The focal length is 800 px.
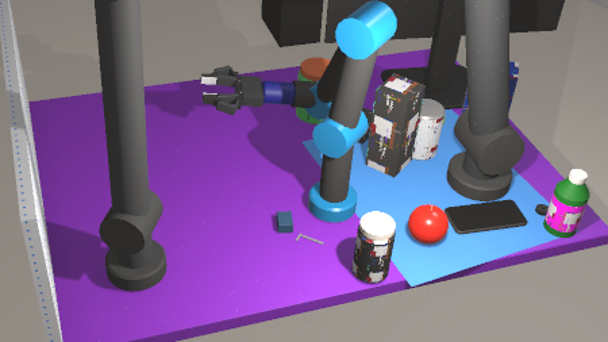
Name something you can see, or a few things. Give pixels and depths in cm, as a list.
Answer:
- box [395,125]: 153.0 cm
- jar [373,248]: 131.4 cm

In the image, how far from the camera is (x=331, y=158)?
4.646 ft

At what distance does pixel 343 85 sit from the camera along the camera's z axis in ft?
4.31

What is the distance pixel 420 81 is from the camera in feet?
6.14

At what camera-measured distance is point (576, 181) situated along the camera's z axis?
1430 mm

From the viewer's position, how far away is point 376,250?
131.7cm

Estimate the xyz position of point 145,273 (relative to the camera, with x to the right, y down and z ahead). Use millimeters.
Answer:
(-262, 170, 1311)

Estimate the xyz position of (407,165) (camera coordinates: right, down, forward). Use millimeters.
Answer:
(212, -11, 1635)

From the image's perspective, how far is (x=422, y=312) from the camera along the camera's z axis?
217.8 cm

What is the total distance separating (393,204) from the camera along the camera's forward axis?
1537 mm

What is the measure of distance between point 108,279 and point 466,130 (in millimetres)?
717

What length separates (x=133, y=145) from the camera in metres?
1.16
